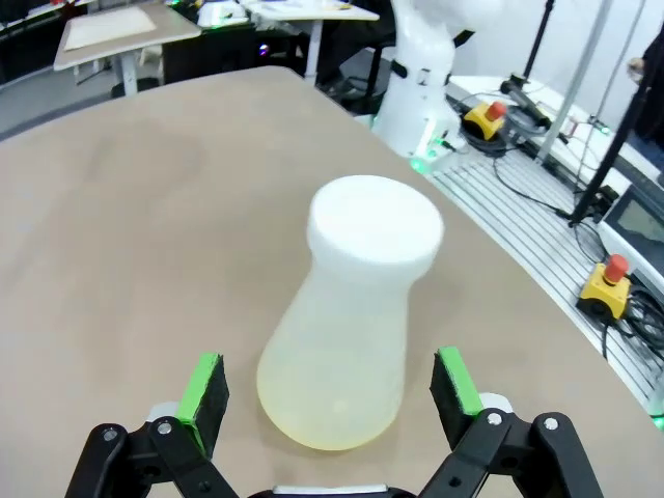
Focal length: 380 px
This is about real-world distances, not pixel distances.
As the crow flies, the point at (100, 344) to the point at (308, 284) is 8.3 inches.
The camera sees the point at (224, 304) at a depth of 12.0 inches.
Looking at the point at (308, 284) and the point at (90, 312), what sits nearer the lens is the point at (308, 284).
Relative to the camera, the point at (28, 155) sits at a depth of 16.9 inches.
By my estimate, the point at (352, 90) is 103.6 inches from the camera.
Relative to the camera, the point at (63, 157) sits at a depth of 16.8 inches.
